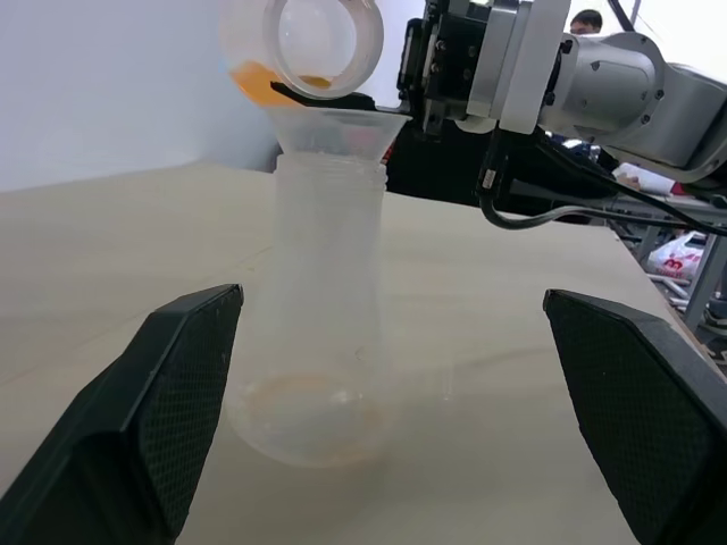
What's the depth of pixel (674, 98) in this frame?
Somewhere near 241 mm.
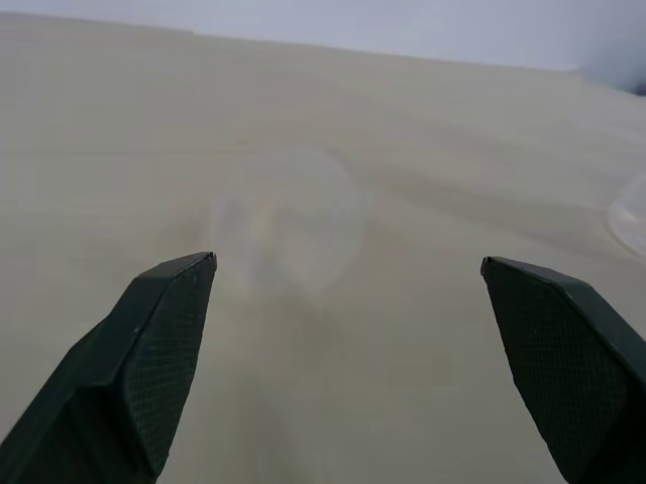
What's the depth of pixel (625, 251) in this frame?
Somewhere near 249 mm.
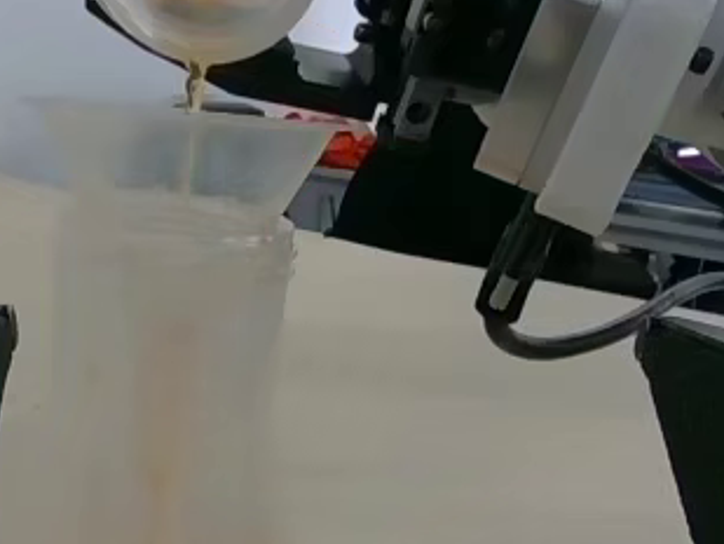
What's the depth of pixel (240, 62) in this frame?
Somewhere near 233 mm.
